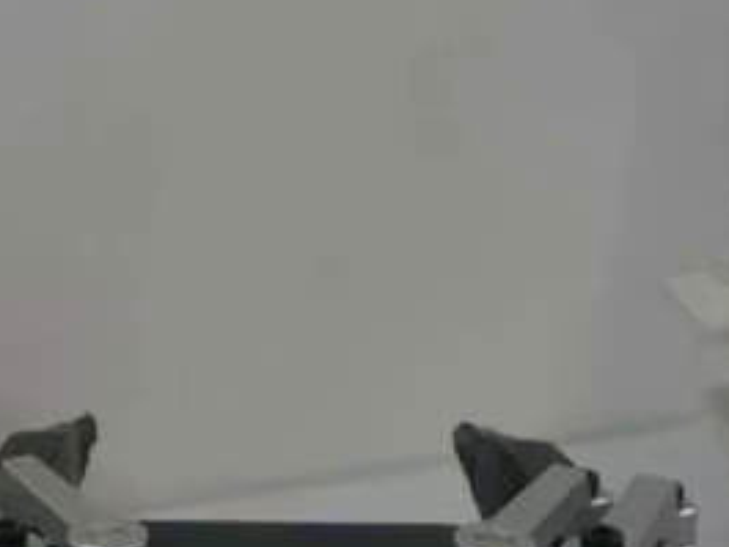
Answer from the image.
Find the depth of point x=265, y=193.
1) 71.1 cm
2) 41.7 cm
1
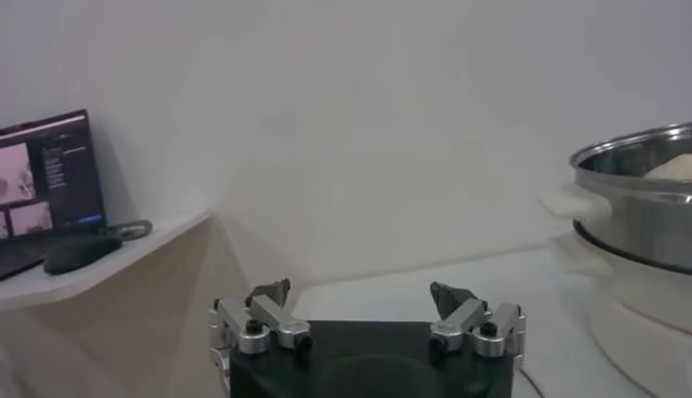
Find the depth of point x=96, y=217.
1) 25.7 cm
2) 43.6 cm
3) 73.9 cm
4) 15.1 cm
3
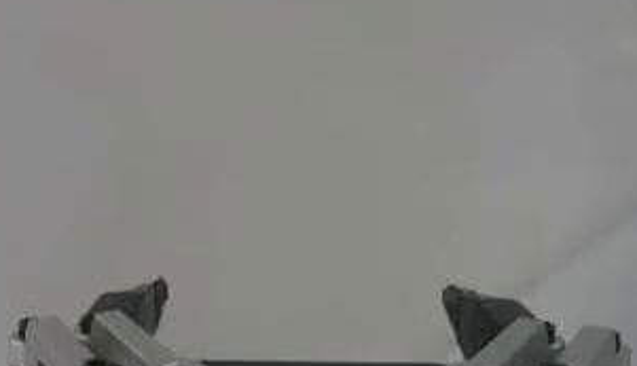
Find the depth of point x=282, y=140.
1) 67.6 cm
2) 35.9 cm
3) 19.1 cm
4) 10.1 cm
1
